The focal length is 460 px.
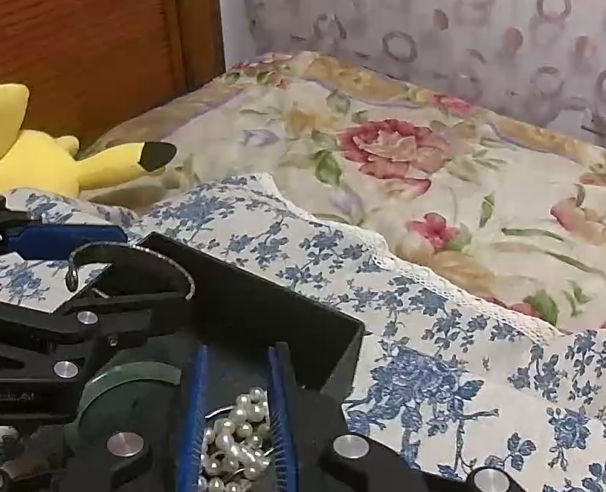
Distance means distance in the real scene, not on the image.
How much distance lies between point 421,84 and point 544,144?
958mm

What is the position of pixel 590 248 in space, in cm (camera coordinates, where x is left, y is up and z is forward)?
(-55.6, -0.5, 75.4)

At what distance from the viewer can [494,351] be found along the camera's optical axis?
55.4cm

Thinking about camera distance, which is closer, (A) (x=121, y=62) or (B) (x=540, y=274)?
(B) (x=540, y=274)

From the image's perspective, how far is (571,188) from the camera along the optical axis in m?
0.905

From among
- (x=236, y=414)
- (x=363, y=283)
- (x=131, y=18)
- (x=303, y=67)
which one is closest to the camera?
(x=236, y=414)

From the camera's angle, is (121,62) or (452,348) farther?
(121,62)

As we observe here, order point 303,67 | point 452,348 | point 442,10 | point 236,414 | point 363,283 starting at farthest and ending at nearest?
point 442,10 > point 303,67 > point 363,283 > point 452,348 > point 236,414

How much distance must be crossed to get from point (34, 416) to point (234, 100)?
3.557 ft

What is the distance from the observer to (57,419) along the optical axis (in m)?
0.112

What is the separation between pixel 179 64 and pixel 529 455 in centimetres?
129.1

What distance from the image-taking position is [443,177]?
0.920m

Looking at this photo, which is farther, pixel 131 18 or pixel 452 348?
pixel 131 18

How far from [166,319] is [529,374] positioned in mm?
460

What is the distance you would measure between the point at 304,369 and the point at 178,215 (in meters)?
0.496

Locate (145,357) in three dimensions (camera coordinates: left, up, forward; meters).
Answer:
(0.088, -0.064, 0.243)

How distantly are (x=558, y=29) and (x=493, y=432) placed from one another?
71.52 inches

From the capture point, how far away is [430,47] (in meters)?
1.770

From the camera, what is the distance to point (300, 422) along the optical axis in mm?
90

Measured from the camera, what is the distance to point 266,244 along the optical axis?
2.140 ft

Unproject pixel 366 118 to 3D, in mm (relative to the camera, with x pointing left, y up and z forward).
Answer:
(-165, 319, 1124)

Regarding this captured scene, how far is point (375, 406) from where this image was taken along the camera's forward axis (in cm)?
22.7

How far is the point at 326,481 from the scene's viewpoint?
7.5 centimetres
